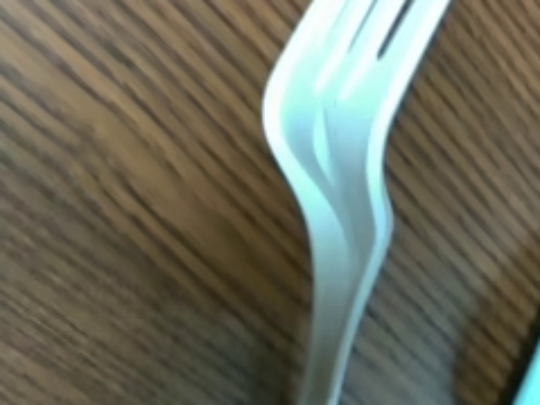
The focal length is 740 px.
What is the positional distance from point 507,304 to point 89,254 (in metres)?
0.070

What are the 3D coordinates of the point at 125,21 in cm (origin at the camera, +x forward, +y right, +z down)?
(10.1, -2.0, -2.4)

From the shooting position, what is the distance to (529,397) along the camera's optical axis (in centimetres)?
11.9

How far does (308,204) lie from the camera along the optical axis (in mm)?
111

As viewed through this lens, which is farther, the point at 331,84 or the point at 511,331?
the point at 511,331

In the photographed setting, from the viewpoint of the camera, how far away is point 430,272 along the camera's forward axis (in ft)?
0.396

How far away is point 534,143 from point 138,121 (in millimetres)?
63

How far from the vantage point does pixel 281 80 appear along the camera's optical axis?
106 mm

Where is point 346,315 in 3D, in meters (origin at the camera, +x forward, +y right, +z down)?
(0.117, 0.012, 0.018)

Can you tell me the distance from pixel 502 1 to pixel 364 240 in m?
0.041

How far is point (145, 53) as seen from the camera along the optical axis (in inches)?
4.05

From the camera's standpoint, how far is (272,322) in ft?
0.382

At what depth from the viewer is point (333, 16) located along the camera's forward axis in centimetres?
10.5

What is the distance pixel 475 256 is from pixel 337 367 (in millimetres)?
29

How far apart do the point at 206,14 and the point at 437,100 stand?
0.122 feet

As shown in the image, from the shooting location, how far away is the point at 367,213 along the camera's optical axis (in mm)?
112

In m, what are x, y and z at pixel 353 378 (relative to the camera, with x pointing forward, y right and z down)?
(0.122, 0.014, 0.030)

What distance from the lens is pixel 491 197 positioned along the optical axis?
12.0 cm

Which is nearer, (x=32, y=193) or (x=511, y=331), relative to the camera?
(x=32, y=193)
